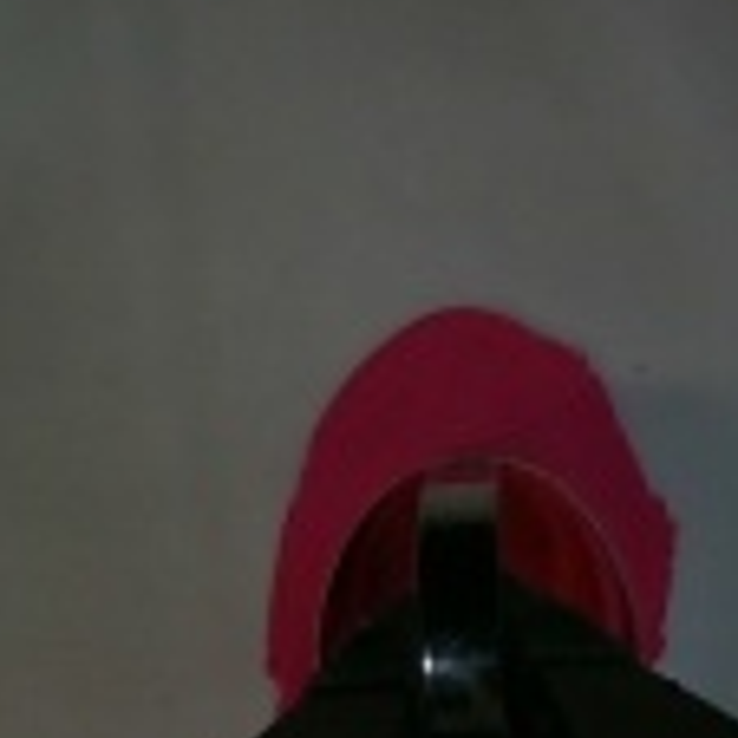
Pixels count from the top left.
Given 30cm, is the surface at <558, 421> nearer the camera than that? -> yes
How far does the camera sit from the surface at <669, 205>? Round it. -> approx. 22cm
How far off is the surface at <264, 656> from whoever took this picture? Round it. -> approx. 22cm
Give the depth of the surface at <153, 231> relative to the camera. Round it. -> approx. 22cm
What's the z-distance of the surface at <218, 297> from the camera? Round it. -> approx. 22cm
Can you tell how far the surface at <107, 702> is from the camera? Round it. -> approx. 22cm
